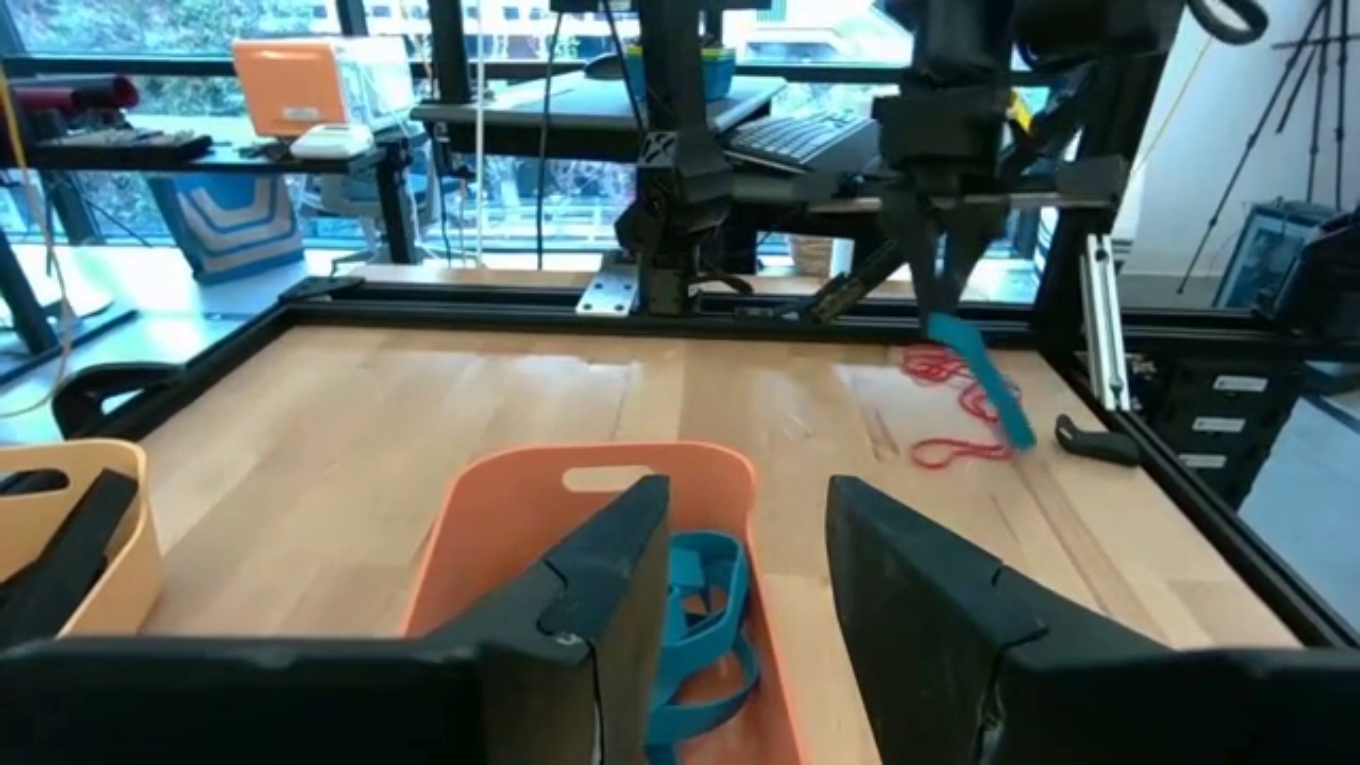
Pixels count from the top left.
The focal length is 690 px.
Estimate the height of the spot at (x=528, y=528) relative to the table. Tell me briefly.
Its height is 4.2 centimetres.

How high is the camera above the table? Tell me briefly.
The camera is at 28.4 centimetres.

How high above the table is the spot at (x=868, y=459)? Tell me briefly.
Its height is 0.0 centimetres.

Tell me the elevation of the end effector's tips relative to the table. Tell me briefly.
I'd estimate 21.2 centimetres.

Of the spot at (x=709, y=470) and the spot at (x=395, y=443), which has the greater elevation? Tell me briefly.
The spot at (x=709, y=470) is higher.

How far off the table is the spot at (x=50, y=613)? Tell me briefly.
It's 5.1 centimetres up.

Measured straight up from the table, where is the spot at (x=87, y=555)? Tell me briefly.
It's 6.4 centimetres up.

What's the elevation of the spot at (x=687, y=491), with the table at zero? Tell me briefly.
Its height is 5.8 centimetres.

